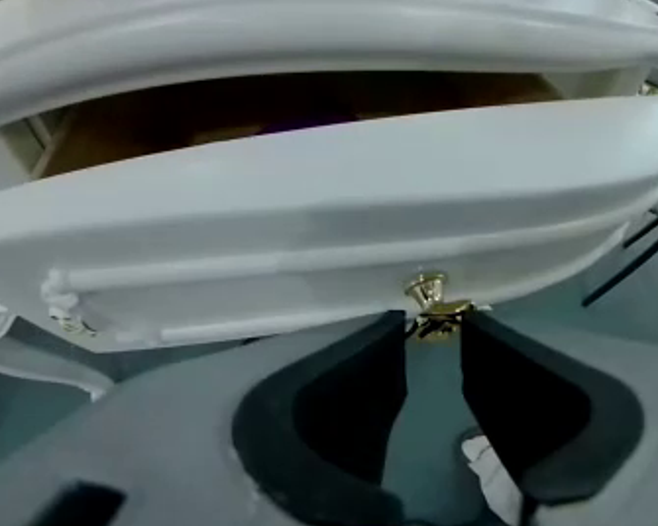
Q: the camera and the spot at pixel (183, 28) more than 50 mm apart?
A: yes
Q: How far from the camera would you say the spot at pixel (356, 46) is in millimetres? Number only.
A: 84
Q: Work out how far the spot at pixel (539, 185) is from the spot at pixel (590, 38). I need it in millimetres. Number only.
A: 90
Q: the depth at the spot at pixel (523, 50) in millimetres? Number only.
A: 79
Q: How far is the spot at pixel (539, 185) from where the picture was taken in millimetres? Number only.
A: 76
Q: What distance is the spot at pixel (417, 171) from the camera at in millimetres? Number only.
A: 87
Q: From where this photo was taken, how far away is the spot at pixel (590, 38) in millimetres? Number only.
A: 72
